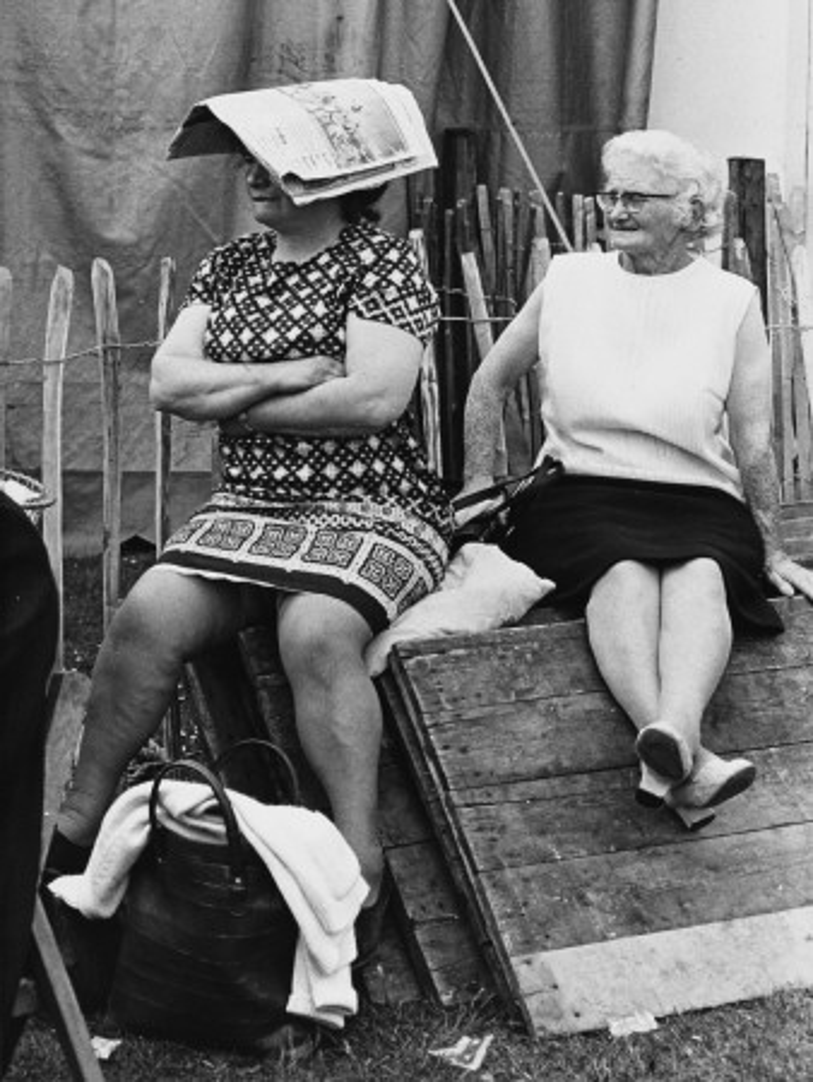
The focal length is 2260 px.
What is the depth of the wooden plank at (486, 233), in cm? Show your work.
Opposite edges: (480, 184), (493, 295)
Real size ≈ 35.9 cm
Apparent size = √((493 - 480)² + (295 - 184)²) = 112 px
Depth = focal length × real size / apparent size = 2260 × 35.9 / 112 = 724.4 cm
